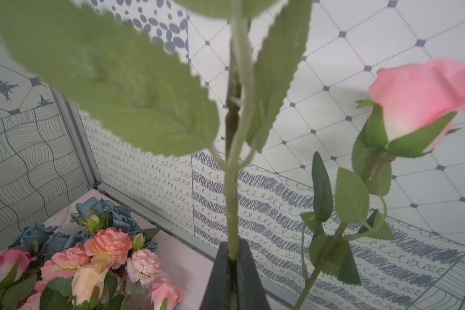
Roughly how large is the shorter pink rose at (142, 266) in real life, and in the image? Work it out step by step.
Real size: about 5.8 cm
Edges: (131, 257), (156, 277)
Size in the image = sqrt((156 - 131)^2 + (277 - 257)^2) = 32 px
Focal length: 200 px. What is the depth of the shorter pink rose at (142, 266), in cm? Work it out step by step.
Distance from the camera = focal length * real size / size in the image = 200 * 5.8 / 32 = 36.2 cm
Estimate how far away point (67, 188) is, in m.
0.604
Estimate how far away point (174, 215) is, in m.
0.535
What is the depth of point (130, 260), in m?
0.374
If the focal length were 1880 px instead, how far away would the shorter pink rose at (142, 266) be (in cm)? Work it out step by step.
Distance from the camera = focal length * real size / size in the image = 1880 * 5.8 / 32 = 340.8 cm
